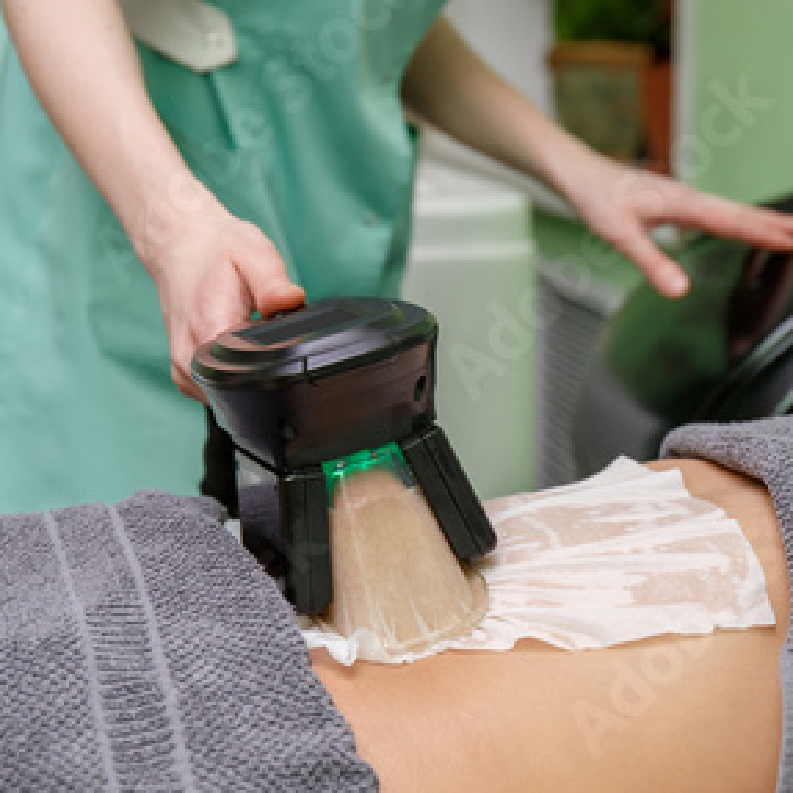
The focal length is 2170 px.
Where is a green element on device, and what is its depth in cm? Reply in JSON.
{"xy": [368, 465], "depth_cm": 122.4}
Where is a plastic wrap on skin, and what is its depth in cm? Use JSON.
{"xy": [598, 570], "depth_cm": 129.5}
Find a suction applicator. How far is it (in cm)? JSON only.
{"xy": [349, 468], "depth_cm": 122.0}
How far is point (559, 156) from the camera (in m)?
1.882
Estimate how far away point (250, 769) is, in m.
1.128
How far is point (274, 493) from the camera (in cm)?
121.8
